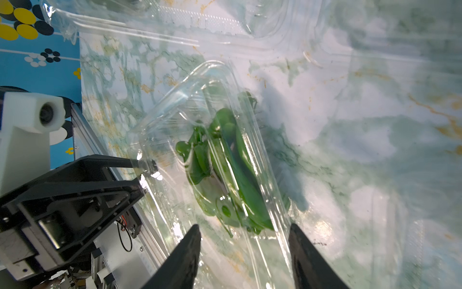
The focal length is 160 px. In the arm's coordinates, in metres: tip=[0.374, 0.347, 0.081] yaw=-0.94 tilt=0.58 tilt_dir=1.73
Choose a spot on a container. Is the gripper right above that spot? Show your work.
Container: pixel (210, 190)
Where the gripper would land: (274, 187)
Error right in the picture ≈ -0.051 m
Error up in the picture ≈ -0.002 m
Picture right, in the arm's axes = (cos(yaw), sin(yaw)) = (cos(-0.94), sin(-0.94)) = (0.590, -0.808)
Picture up, in the arm's axes = (-sin(yaw), cos(yaw)) = (0.808, 0.590)
Move = error right × picture right + error up × picture up = -0.051 × (0.590, -0.808) + (-0.002) × (0.808, 0.590) = (-0.032, 0.040) m
Goal = tip + move = (0.374, 0.347) + (-0.032, 0.040) = (0.342, 0.387) m
Distance to move = √((-0.032)² + 0.040²) = 0.051 m
Lined up (within 0.02 m)? 0.051 ≥ 0.02, so no
